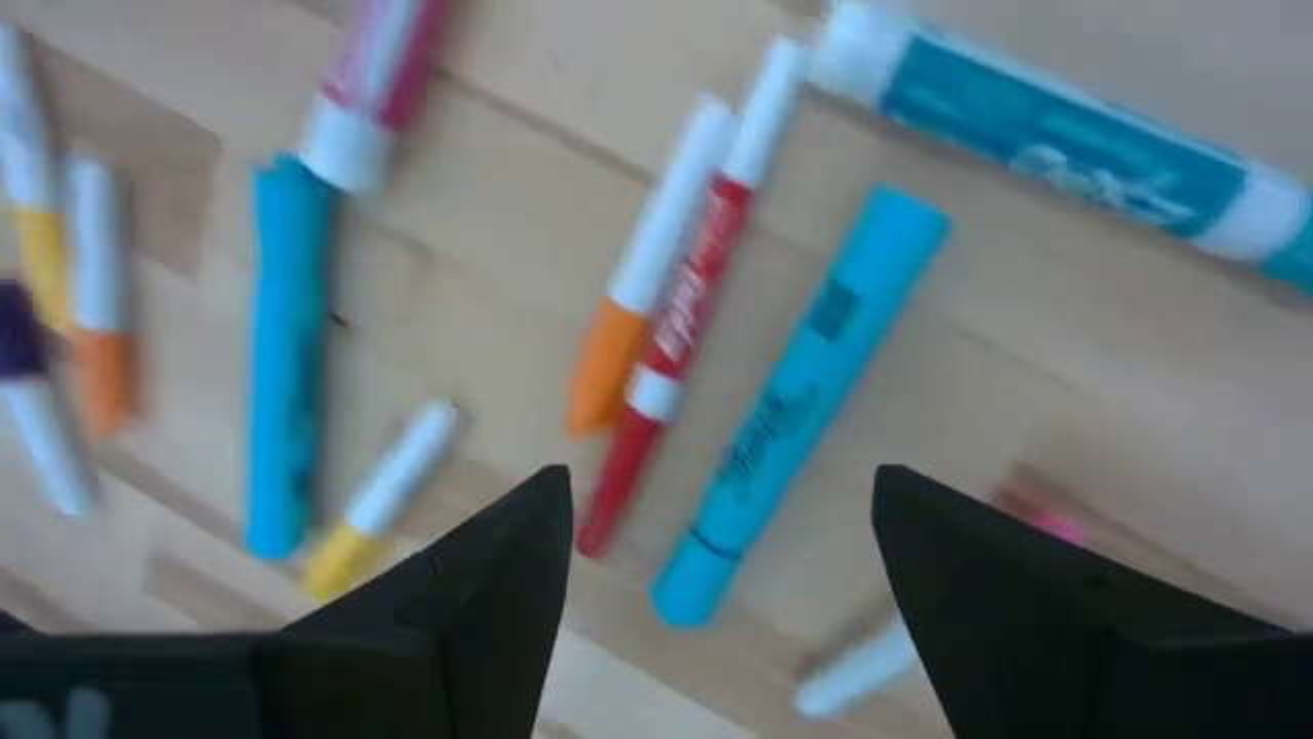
<question>Tell me the distance from the camera to the teal highlighter @ (899, 228). No need to be exact.</question>
<answer>13cm</answer>
<question>How far apart, point to point, are the red-labelled marker @ (772, 99) and the orange-capped marker @ (103, 308)? No need to be exact.</question>
<answer>21cm</answer>
<question>Determine the length of the teal highlighter @ (899, 228). No need to be exact.</question>
<answer>12cm</answer>
<question>Depth reading at the pink marker @ (372, 91)? No need to be exact.</question>
<answer>15cm</answer>
